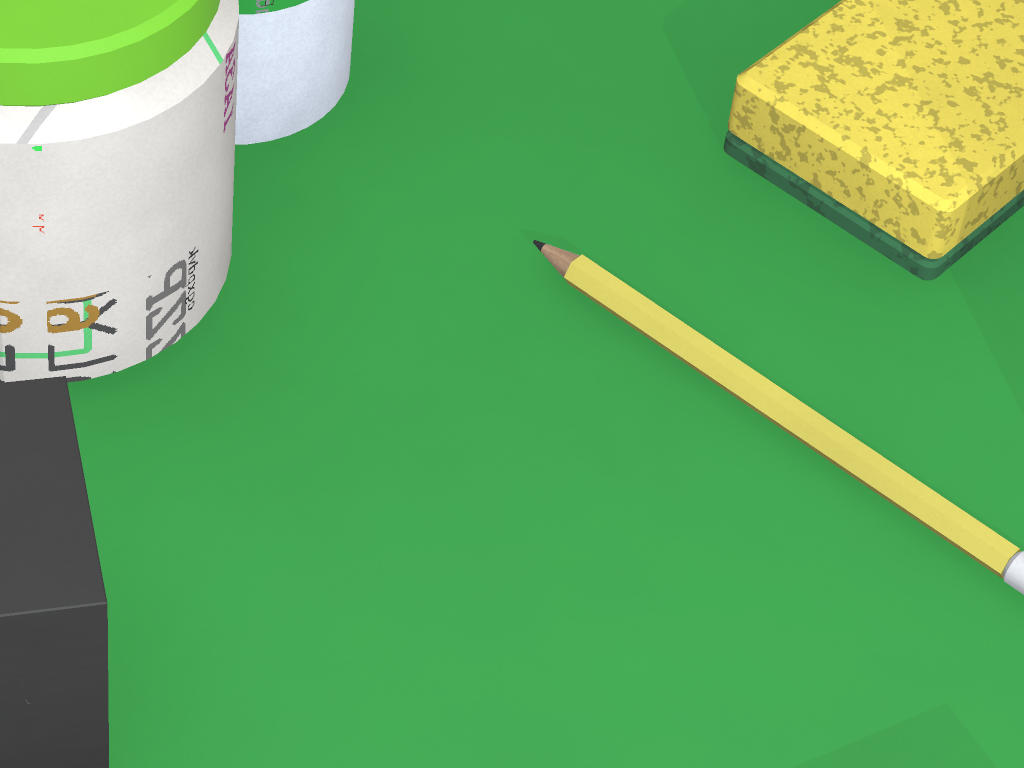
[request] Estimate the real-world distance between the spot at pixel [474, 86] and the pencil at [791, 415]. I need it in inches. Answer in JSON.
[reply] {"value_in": 5.1}
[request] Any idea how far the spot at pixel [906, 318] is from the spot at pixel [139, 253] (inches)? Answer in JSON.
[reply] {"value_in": 7.1}
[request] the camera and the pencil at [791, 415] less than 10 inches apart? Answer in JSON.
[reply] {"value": false}
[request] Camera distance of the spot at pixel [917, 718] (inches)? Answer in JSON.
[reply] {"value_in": 24.4}
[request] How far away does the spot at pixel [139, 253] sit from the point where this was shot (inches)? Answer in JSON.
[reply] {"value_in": 25.0}
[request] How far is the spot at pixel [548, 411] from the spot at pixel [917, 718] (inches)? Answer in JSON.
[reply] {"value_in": 4.3}
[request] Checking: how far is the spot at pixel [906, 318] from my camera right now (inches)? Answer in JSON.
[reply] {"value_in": 27.6}
